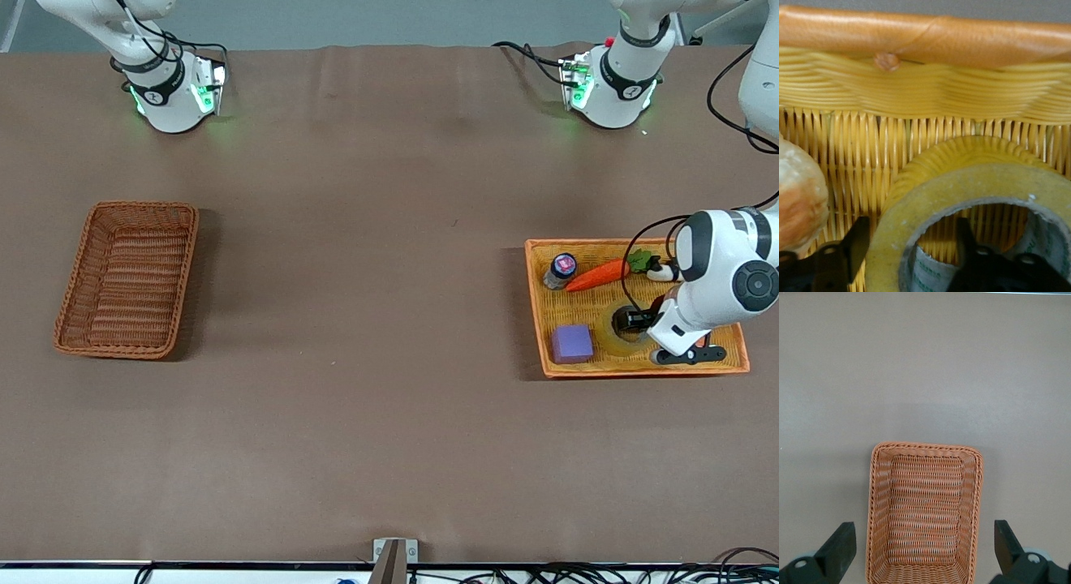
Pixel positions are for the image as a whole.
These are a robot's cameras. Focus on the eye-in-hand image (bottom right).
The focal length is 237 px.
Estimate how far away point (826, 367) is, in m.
0.560
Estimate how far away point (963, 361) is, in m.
0.565
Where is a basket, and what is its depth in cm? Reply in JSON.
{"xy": [926, 446], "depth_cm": 52.4}
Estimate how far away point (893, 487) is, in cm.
56.9
